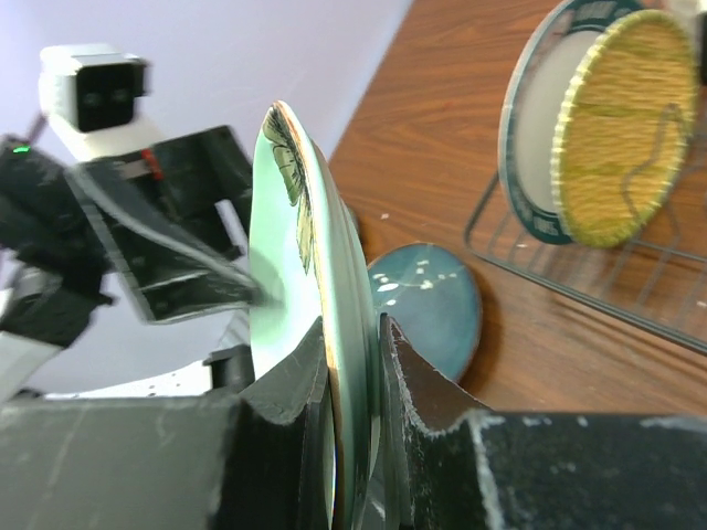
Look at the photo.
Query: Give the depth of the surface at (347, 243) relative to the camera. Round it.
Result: 12 cm.
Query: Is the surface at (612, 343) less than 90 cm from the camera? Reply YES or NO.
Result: YES.
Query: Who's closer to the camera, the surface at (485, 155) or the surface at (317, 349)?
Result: The surface at (317, 349).
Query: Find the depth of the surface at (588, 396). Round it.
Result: 38 cm.
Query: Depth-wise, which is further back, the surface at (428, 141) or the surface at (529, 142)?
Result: The surface at (428, 141).
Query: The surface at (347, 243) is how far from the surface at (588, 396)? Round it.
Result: 35 cm.
